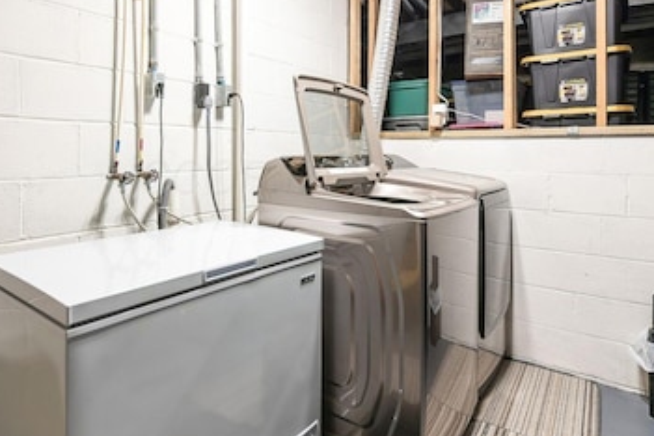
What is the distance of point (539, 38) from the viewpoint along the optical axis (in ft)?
8.76

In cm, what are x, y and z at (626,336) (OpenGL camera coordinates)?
(142, -55, -254)

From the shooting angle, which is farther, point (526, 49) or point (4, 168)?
point (526, 49)

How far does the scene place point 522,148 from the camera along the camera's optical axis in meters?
2.69

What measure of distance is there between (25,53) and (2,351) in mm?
1008

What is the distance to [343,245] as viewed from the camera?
1.69 meters

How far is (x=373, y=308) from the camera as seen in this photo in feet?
5.41

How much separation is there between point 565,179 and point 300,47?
165 cm

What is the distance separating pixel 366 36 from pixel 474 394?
103 inches

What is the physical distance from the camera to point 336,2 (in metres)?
3.09

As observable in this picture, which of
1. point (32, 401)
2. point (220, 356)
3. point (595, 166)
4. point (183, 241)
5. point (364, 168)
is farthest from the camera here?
point (595, 166)

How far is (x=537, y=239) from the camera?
8.89 ft

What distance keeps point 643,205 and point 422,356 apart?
1.59m

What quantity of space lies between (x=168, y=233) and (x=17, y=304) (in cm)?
63

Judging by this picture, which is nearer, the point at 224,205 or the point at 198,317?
the point at 198,317

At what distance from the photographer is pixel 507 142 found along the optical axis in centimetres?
272

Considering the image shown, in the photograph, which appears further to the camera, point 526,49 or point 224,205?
point 526,49

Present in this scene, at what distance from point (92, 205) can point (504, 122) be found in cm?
226

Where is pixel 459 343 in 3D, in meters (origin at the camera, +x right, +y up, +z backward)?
(0.47, -0.45, -1.84)

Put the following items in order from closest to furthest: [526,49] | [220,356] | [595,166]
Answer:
[220,356], [595,166], [526,49]

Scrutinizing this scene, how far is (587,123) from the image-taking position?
2.59 m

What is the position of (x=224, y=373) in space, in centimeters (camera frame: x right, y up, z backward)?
(-28, -41, -122)

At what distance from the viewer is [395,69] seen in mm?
3936
